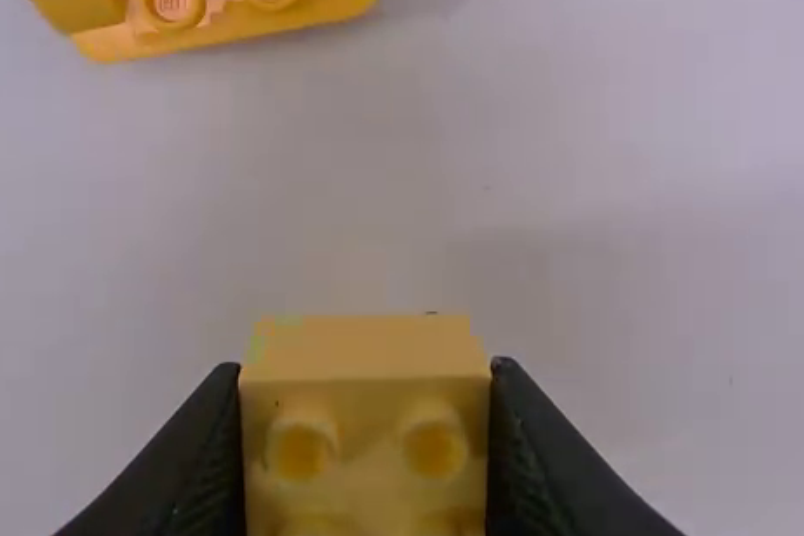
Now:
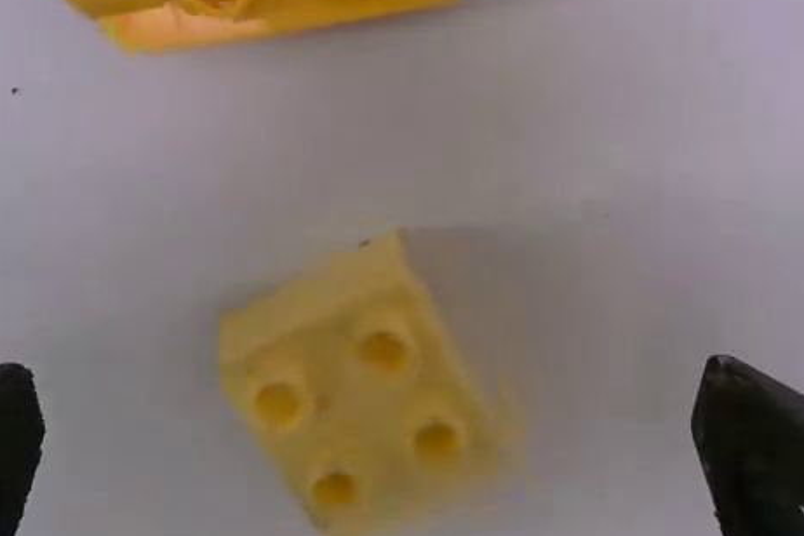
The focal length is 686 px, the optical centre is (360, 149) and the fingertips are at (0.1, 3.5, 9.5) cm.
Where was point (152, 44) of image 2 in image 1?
[113, 54]
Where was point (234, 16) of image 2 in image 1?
[181, 31]
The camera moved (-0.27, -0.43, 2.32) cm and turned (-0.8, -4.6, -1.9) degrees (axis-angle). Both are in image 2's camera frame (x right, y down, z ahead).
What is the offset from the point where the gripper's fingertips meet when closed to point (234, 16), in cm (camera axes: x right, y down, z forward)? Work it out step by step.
Same point in image 1: (181, 31)
Lens distortion: small
Without the rotation = (181, 31) rotated by (0.8, 4.6, 1.9) degrees = (242, 18)
Disparity in x = 242 - 234 = 8 px, too small to triangulate
Estimated depth ~ 8.4 cm
Right of the camera = (x - centre x) * depth / focal length = (234 - 360) * 8.4 / 686 = -1.5 cm
Down from the camera = (y - centre y) * depth / focal length = (16 - 149) * 8.4 / 686 = -1.6 cm
Offset = (right, down, depth) - fingertips = (-1.5, -1.6, 8.4) - (0.1, 3.5, 9.5) = (-1.6, -5.1, -1.1) cm
Between the fingers? no
